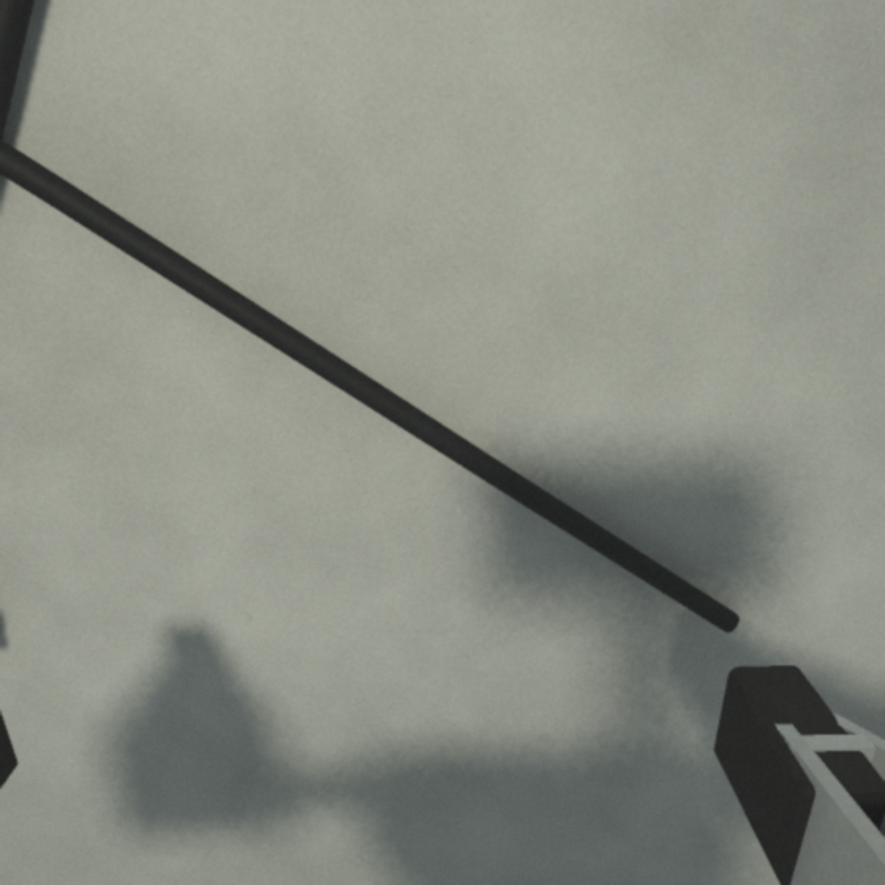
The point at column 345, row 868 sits 170 millimetres from the camera.
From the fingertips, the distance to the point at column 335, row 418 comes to 57 millimetres.
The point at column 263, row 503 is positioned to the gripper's left.
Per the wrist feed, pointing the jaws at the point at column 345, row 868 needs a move down.
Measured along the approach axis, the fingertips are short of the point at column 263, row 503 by 49 millimetres.
